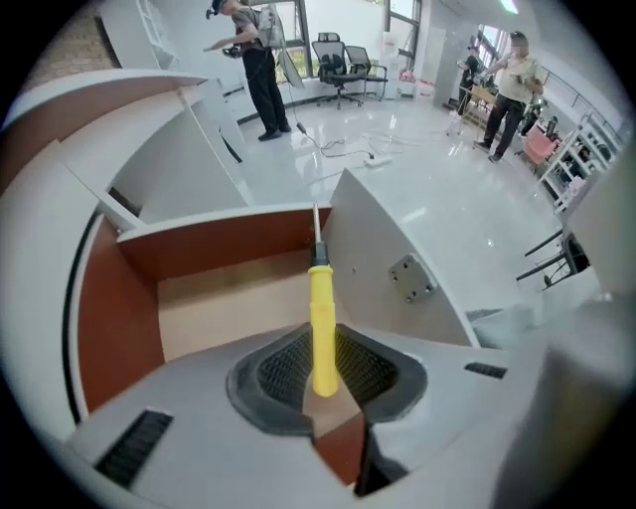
Compared with the surface at (446, 336), is the pale floor at (215, 297) farther from the camera?
yes
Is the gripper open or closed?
Partly closed, around the screwdriver
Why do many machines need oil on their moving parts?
Oil reduces friction and wear between the parts.
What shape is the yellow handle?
Long and roughly cylindrical
Which of the surface at (391, 254) and the surface at (321, 126) is the camera farther from? Answer in a sentence.
Of the surface at (391, 254) and the surface at (321, 126), the one sitting further away is the surface at (321, 126).
Tell me the distance from the viewpoint to the surface at (418, 136). Tell me briefly.
The surface at (418, 136) is at a depth of 1.239 meters.
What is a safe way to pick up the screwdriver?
By its handle, tip pointing away
